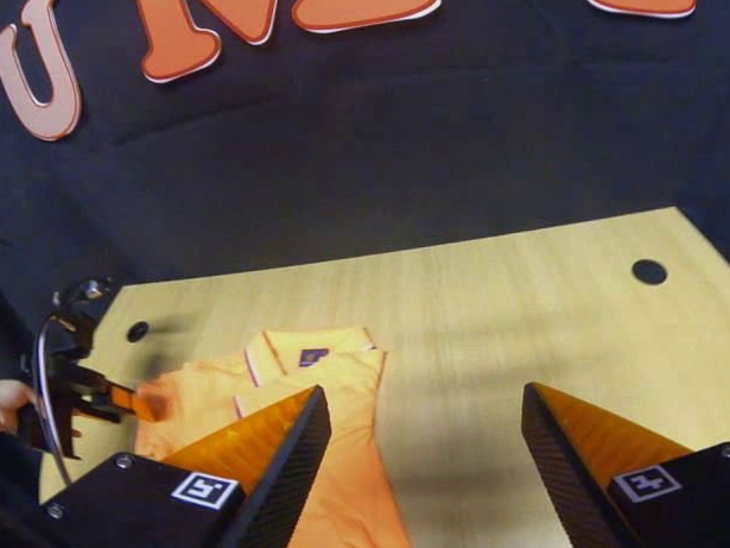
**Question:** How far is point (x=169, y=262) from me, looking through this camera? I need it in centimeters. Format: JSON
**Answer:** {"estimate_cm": 67.9}

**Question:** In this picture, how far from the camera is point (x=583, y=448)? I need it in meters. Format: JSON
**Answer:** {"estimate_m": 0.088}

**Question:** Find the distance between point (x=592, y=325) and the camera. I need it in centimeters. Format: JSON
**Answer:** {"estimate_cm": 39.3}

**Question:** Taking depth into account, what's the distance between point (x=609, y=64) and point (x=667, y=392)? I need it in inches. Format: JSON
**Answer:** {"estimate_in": 16.4}

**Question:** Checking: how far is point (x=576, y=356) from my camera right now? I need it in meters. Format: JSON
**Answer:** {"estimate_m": 0.370}

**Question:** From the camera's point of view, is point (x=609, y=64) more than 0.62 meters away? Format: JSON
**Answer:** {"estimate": false}

